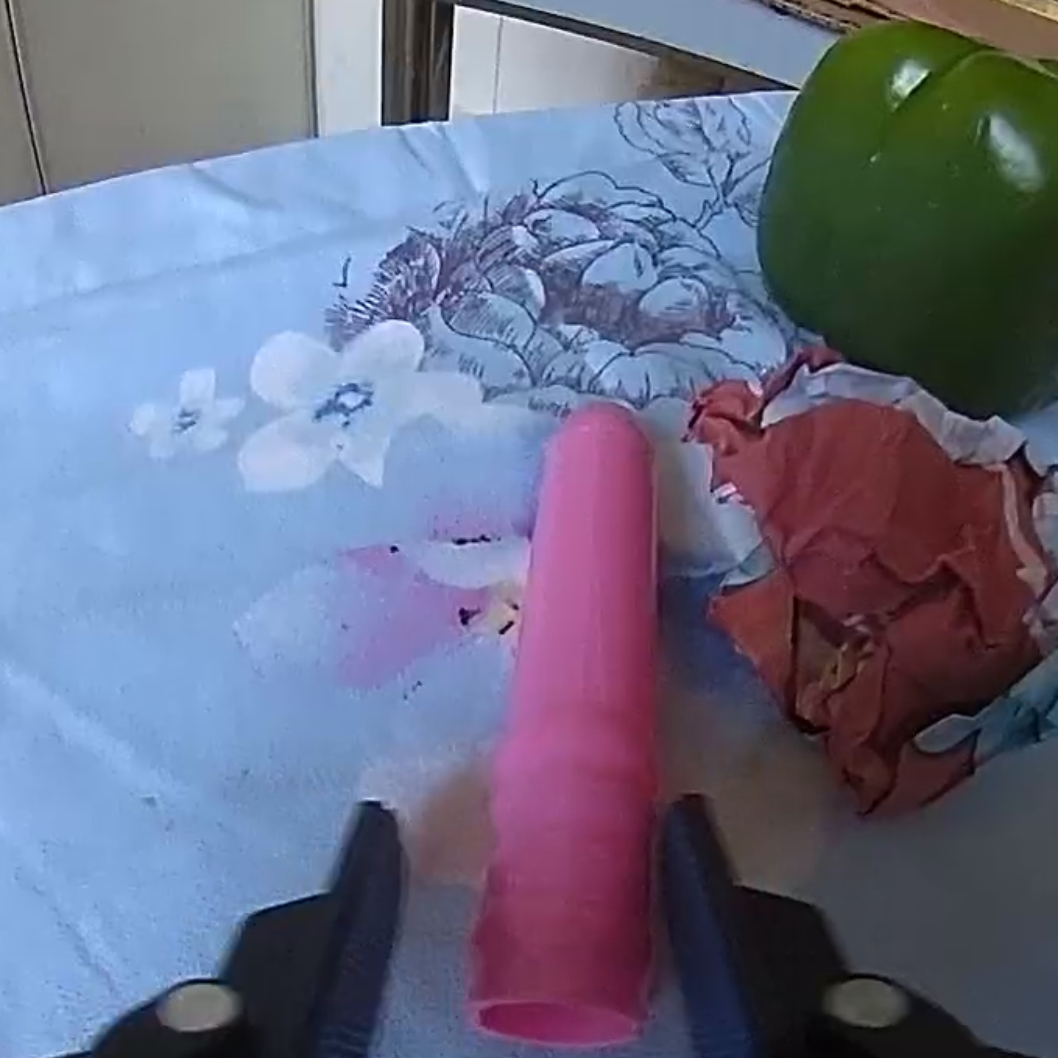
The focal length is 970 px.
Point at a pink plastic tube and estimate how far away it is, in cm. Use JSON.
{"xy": [563, 954], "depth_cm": 10.9}
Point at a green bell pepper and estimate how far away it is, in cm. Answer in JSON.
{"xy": [952, 215], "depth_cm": 16.7}
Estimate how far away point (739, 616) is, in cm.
15.6
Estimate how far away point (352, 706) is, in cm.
15.0
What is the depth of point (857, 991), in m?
0.079
